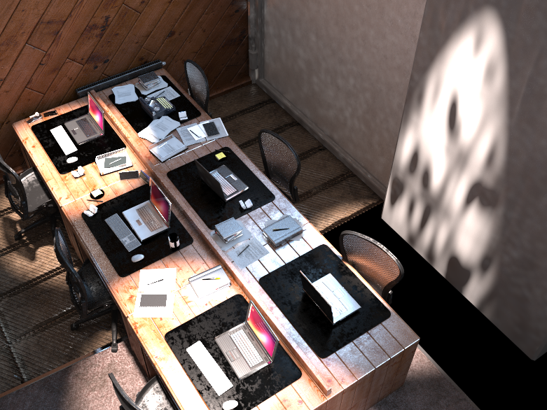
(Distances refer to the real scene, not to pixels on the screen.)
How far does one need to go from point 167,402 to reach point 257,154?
10.7ft

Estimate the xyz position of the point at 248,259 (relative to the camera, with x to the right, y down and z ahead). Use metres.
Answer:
(-0.21, 0.45, 5.11)

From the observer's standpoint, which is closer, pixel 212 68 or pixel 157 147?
pixel 157 147

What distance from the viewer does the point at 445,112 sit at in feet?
15.8

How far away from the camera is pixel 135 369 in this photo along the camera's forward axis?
5230 mm

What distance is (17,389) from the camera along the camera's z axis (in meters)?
5.08

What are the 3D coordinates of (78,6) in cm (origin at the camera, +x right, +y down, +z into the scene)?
(-190, -194, 598)

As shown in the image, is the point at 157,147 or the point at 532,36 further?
the point at 157,147

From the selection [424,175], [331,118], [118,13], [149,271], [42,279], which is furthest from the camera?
[331,118]

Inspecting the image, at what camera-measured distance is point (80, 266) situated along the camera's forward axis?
595cm

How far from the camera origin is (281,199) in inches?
219

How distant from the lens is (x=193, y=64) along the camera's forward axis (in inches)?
252

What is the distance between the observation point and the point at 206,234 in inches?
204

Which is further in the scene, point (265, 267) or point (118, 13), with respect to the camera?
point (118, 13)

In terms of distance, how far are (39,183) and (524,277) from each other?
14.7 feet

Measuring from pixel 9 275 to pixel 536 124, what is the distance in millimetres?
4746

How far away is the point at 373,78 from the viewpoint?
5.94 m

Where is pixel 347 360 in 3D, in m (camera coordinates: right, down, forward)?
(0.53, 1.12, 4.51)

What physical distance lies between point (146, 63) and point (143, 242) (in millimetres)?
2544

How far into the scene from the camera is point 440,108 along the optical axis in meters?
4.86

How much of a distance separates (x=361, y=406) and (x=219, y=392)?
123 centimetres

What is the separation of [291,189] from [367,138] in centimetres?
117

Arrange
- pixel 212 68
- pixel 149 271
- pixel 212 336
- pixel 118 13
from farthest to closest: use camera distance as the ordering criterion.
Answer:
pixel 212 68 > pixel 118 13 > pixel 149 271 > pixel 212 336
